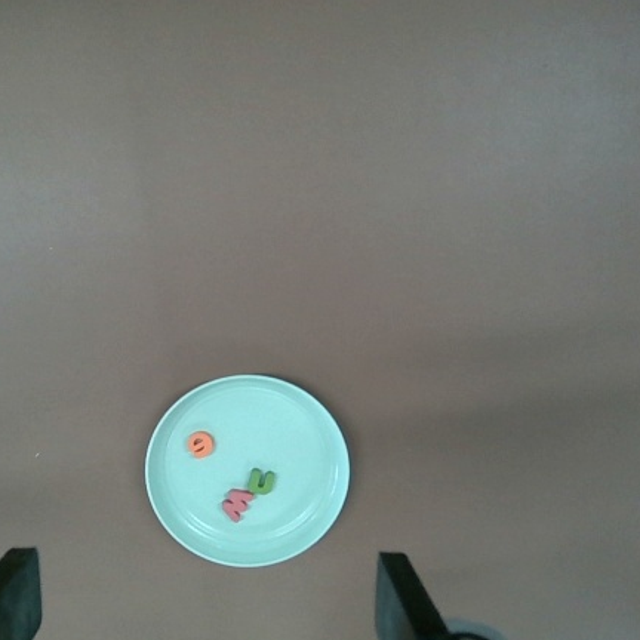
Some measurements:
is the gripper right of the blue plate @ (265, 424)
Answer in JSON. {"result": false}
What's the approach-axis offset to the blue plate @ (265, 424) from the fingertips? Answer in cm. Answer in JSON. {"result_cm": 39.9}
